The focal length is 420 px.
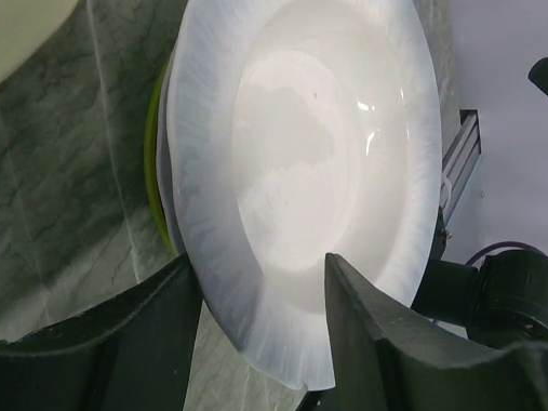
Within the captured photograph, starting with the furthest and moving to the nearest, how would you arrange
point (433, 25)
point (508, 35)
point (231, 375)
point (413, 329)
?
point (508, 35), point (433, 25), point (231, 375), point (413, 329)

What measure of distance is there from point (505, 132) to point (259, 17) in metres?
0.56

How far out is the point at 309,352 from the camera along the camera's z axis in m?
0.18

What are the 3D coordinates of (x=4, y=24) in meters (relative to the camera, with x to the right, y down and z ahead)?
(-0.069, -0.046, 0.108)

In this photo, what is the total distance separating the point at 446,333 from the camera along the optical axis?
7.8cm

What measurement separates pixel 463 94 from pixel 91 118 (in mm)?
556

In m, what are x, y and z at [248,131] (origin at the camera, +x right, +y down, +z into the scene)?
(-0.012, -0.033, 0.191)

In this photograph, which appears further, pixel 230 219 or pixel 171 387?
pixel 230 219

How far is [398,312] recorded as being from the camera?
91 millimetres

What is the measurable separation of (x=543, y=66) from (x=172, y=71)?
0.21 metres

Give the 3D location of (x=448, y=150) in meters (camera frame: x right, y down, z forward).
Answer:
(0.219, -0.069, 0.529)

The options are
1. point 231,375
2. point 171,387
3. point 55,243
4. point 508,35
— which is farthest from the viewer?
point 508,35

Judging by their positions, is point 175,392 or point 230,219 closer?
point 175,392

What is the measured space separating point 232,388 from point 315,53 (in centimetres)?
19.9

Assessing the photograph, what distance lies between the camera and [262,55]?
7.37 inches

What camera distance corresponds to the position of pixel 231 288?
0.14 m

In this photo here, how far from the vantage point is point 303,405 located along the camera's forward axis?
328 millimetres

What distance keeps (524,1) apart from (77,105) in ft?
1.72

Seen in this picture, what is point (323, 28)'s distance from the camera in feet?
0.65

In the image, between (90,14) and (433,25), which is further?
(433,25)

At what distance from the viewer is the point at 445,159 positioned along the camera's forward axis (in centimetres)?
53.2

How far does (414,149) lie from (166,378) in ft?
0.67

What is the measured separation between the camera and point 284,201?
213mm
